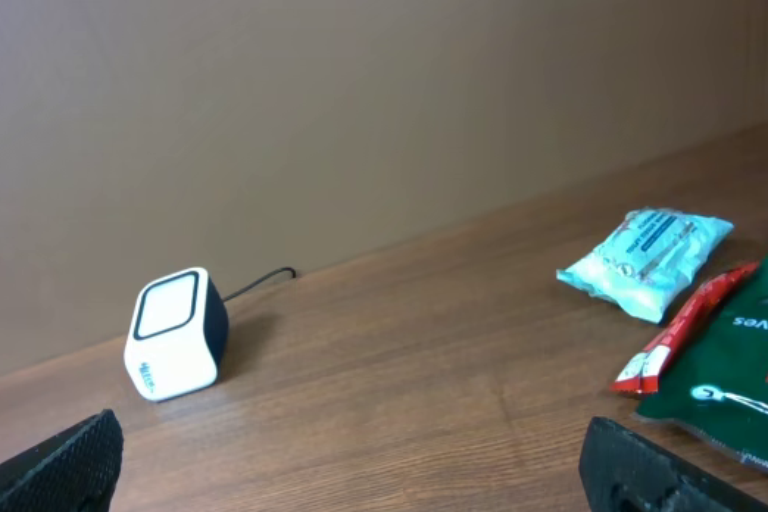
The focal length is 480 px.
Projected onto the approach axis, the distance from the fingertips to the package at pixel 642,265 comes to 26.6 centimetres.
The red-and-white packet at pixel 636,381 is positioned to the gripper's right.
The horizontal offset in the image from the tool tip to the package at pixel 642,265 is 22.5 centimetres to the right.
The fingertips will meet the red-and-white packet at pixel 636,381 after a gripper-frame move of 17.4 centimetres to the right, 11.6 centimetres down and 16.5 centimetres forward.
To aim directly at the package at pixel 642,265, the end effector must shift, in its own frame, down.
